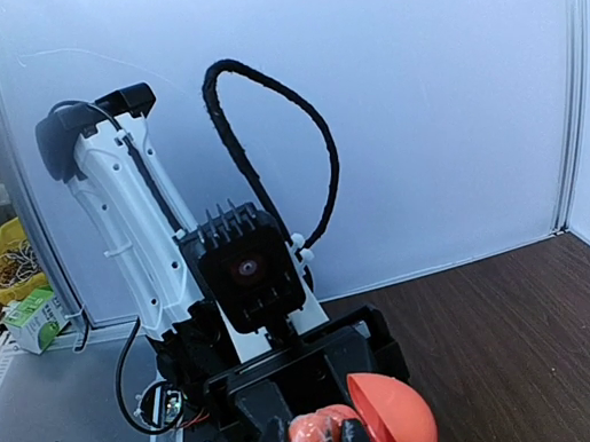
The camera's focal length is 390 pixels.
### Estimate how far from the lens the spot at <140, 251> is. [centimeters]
approx. 30.5 cm

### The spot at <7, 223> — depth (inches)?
approx. 33.1 in

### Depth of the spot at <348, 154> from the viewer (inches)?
approx. 23.8 in

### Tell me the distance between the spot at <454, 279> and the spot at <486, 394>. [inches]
approx. 9.7 in

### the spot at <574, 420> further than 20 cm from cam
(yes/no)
yes

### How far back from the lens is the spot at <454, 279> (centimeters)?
approx. 63.0 cm

